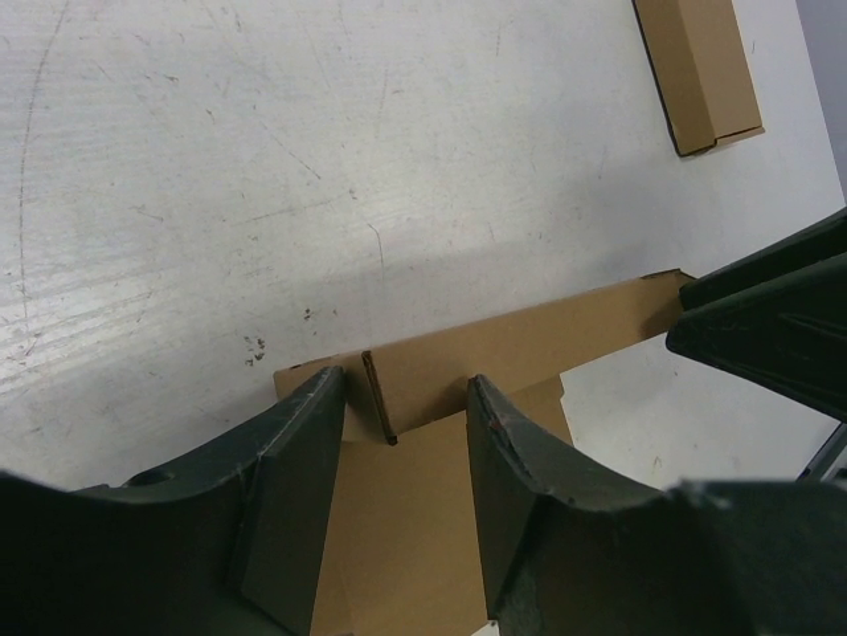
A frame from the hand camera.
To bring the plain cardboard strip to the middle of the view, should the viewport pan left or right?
right
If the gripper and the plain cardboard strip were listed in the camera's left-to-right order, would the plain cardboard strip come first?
no
